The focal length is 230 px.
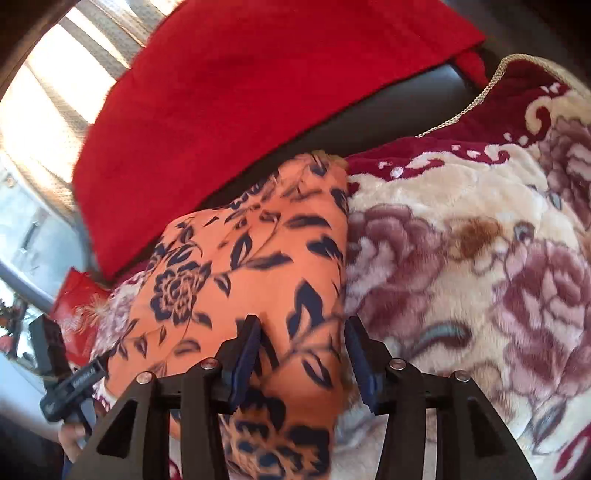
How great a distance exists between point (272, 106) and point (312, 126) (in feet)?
0.25

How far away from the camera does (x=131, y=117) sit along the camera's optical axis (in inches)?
13.82

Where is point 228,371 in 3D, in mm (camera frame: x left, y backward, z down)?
(27, -77, 44)

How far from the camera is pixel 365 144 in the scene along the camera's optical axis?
0.29 m

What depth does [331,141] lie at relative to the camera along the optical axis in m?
0.30

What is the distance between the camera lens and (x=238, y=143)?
336mm

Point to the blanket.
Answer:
(462, 259)

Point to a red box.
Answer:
(78,307)

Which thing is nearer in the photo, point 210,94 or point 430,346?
point 430,346

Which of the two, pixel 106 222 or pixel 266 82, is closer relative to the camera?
pixel 266 82

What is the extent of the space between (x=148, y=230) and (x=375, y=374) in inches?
21.99

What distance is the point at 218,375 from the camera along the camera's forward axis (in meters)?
0.07

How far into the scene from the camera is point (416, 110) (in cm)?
24.8

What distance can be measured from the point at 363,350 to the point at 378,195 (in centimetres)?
16.8

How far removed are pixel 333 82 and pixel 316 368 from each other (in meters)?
0.36

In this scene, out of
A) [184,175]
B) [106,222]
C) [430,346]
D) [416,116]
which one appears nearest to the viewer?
[430,346]

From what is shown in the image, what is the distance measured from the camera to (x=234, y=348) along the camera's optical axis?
0.09 metres

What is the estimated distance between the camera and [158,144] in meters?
0.37

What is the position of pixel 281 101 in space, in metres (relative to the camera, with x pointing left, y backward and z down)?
(0.026, -0.293, -0.244)
